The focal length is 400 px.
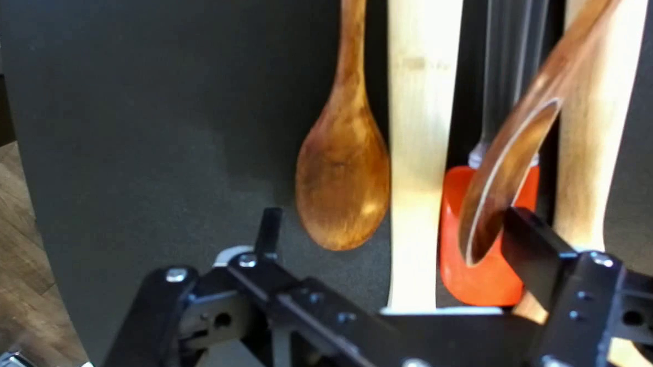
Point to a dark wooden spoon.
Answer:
(508,162)

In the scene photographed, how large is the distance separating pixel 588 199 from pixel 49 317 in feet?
5.119

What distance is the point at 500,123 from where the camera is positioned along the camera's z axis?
0.526 feet

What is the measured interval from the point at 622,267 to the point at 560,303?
0.040 m

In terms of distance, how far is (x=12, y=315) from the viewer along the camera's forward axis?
4.211ft

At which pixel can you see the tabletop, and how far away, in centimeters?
(159,152), 17.6 centimeters

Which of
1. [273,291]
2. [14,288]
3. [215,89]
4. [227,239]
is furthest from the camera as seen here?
[14,288]

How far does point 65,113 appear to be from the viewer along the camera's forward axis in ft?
0.562

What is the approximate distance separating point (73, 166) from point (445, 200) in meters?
0.166

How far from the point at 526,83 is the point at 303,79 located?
0.084 m

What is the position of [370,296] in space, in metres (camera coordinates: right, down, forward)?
(0.022, 0.056, 0.200)

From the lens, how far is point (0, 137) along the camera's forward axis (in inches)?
15.44

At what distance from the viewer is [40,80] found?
0.546ft

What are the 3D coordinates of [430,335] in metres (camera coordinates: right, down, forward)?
(0.023, 0.034, 0.089)

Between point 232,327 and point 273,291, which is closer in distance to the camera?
point 273,291

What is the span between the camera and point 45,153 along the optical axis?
180mm

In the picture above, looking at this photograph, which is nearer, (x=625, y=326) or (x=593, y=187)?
(x=625, y=326)

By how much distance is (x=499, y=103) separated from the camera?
0.157 m

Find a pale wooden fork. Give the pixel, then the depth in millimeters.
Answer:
[418, 152], 158 millimeters

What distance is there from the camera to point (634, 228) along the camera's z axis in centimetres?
17.5

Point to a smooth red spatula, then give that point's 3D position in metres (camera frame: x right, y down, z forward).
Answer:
(481,280), at (0.072, 0.045, 0.188)
